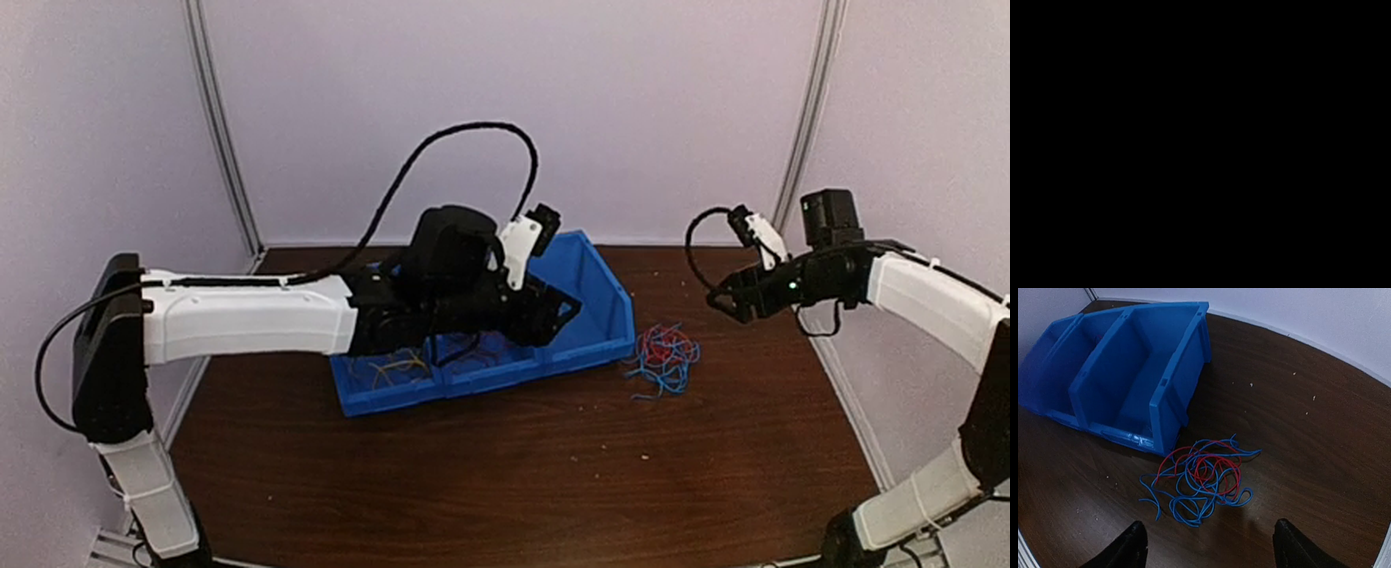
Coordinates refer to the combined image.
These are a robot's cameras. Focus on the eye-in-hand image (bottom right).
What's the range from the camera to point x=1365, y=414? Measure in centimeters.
27.7
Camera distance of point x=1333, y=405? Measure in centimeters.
29.4
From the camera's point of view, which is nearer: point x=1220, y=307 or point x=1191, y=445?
point x=1191, y=445
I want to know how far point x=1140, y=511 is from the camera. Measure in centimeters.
26.8
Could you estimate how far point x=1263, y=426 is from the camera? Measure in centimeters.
29.8
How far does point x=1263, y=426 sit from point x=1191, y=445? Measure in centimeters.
11.4
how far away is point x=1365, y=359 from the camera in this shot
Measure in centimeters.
31.8
